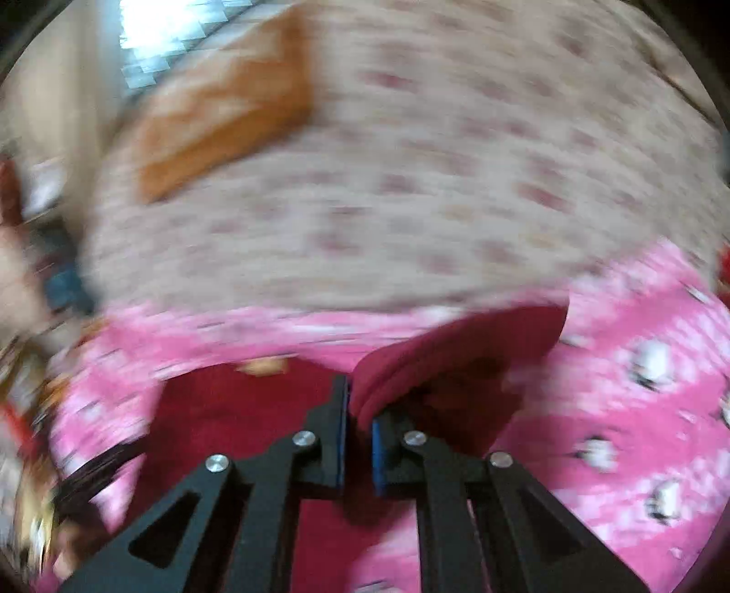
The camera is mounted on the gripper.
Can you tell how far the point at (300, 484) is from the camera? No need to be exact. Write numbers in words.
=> Seven centimetres
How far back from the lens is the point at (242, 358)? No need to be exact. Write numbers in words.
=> Forty centimetres
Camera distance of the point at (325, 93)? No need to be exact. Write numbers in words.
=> Twenty-six centimetres
